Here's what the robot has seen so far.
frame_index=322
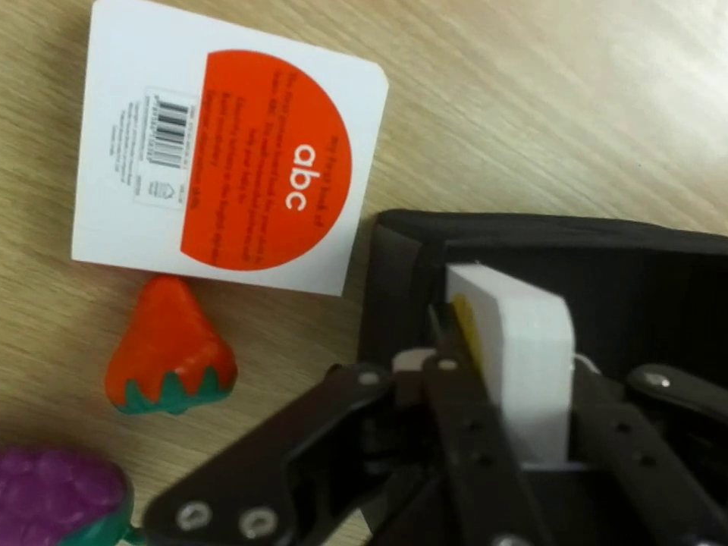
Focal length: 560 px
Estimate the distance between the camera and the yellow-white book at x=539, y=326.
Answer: around 11.1 centimetres
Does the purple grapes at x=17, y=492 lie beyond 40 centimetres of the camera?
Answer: nope
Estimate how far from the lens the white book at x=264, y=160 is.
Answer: around 20.2 centimetres
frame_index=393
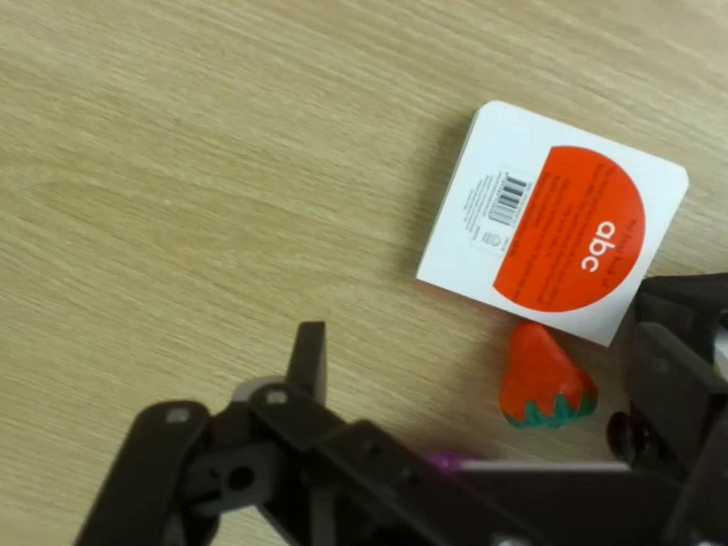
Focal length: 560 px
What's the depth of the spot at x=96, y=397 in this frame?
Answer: around 30.3 centimetres
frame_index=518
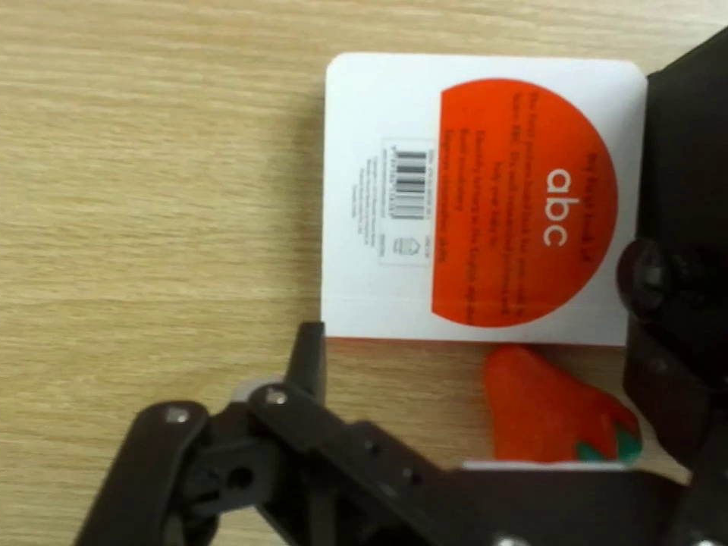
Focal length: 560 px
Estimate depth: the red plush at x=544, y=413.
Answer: around 16.0 centimetres
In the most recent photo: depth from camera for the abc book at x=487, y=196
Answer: around 17.5 centimetres
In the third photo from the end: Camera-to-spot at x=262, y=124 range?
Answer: around 19.8 centimetres
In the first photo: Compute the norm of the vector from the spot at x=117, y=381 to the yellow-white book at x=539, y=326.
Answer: around 14.3 centimetres
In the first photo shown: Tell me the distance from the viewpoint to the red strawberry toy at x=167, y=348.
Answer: around 19.0 centimetres
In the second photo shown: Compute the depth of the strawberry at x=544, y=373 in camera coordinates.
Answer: around 24.9 centimetres
